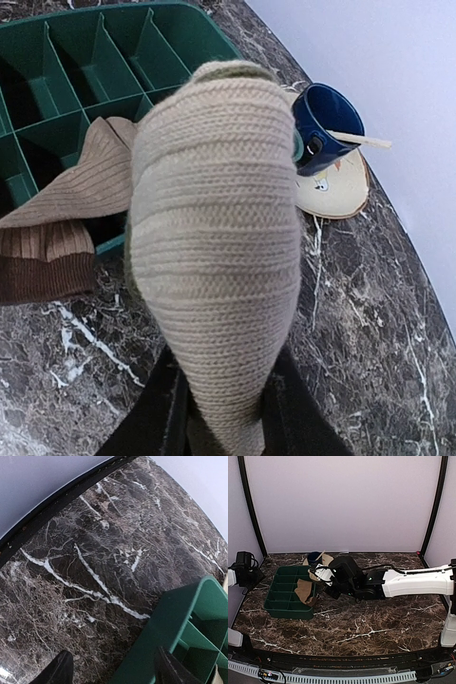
Operator: Judging from the image, how far is the tan rolled sock near (215, 247) from the point at (13, 367)?
[a] 0.243 meters
[b] 0.092 meters
[c] 0.150 meters
[d] 0.396 meters
Robot: a
Operator: is the point at (123, 46) more distant from the lens than the tan rolled sock near (215, 247)
[a] Yes
[b] No
Robot: a
Operator: Give me the range from the camera to the point at (11, 423).
[a] 0.184 meters
[b] 0.380 meters
Robot: a
Operator: I'm trying to tell which is farther from the camera, the point at (37, 30) or the point at (13, 367).
[a] the point at (13, 367)
[b] the point at (37, 30)
Robot: b
Operator: Need the farther of the point at (359, 290) and the point at (156, 188) from the camera.
[a] the point at (156, 188)
[b] the point at (359, 290)
Robot: b
Operator: Give me the range from the camera to the point at (84, 268).
[a] 0.170 meters
[b] 0.053 meters
[c] 0.095 meters
[d] 0.030 meters
Robot: a
